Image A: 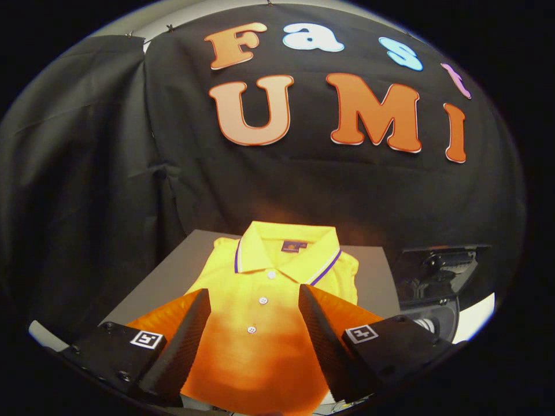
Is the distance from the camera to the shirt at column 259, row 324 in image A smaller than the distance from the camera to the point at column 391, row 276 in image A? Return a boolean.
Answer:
True
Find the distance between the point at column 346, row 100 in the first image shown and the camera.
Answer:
It's about 540 millimetres away.
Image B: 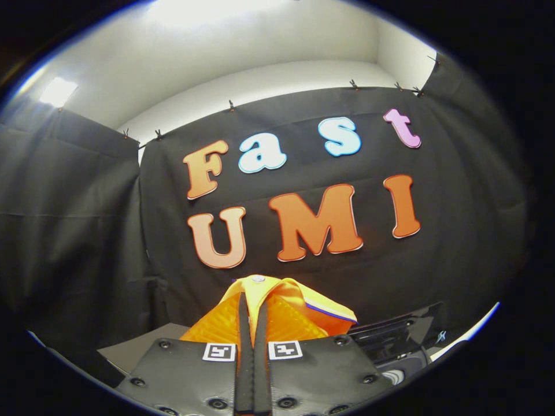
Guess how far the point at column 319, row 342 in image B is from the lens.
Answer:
That's 65 millimetres.
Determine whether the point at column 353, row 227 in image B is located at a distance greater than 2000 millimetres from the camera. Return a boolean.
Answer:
False
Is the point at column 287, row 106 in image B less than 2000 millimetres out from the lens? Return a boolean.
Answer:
True
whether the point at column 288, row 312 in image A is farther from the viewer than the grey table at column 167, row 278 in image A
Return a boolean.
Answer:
False
